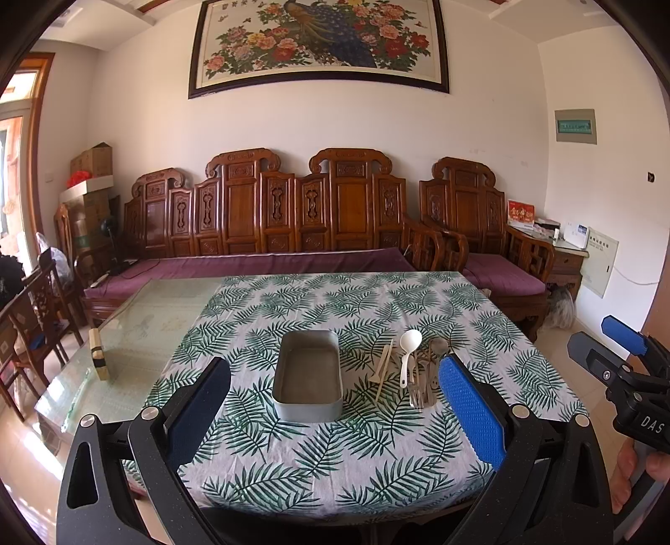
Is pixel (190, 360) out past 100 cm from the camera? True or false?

False

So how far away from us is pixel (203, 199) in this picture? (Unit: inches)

From the lens, pixel (203, 199) is about 58.6 in away.

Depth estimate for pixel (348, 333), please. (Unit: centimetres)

Looking through the camera, pixel (348, 333) is about 64.0 cm away.

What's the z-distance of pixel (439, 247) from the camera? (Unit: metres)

Measured from the camera, pixel (439, 247) is 1.036 m away.

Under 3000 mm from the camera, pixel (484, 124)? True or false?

True

